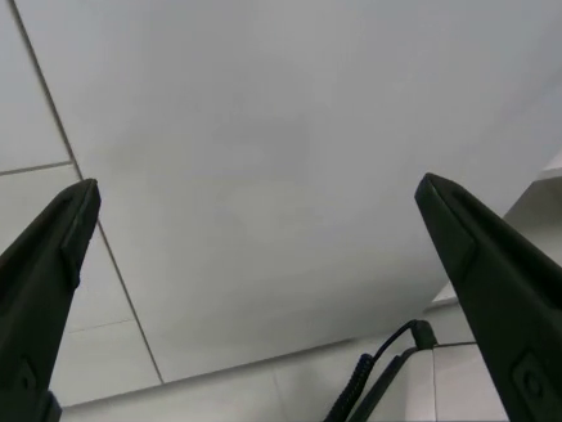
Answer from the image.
What's the distance to the closed door seen at x=259, y=147 from the camera position in cm? Return JSON.
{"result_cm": 22.3}
What's the distance to the surface at x=28, y=68 from the camera position in cm? Return JSON.
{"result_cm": 15.0}
What's the distance to the surface at x=367, y=111 from the camera position in cm? Return JSON.
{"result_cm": 22.7}
What's the distance to the surface at x=371, y=95 from the camera position in cm? Return JSON.
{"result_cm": 21.9}
What's the distance to the surface at x=126, y=76 from the camera position in cm? Return JSON.
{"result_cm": 16.5}
What's the distance to the surface at x=549, y=32 from the camera position in cm? Return JSON.
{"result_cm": 22.7}
